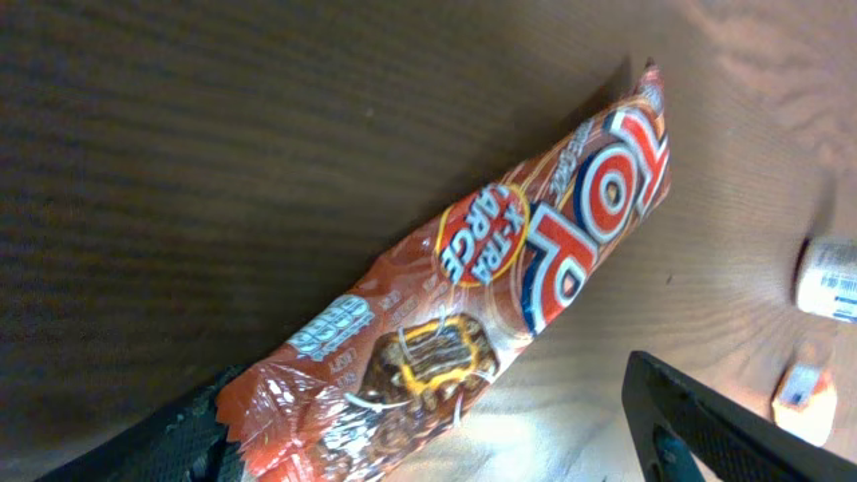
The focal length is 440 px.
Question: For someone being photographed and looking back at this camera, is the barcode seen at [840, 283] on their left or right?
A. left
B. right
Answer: A. left

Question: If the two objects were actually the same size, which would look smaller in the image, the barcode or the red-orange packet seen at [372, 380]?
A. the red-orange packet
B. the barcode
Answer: B. the barcode

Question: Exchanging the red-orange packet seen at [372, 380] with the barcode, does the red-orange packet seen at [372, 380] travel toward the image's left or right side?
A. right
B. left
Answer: A. right

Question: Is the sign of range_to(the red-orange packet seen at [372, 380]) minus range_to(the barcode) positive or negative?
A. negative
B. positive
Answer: A. negative

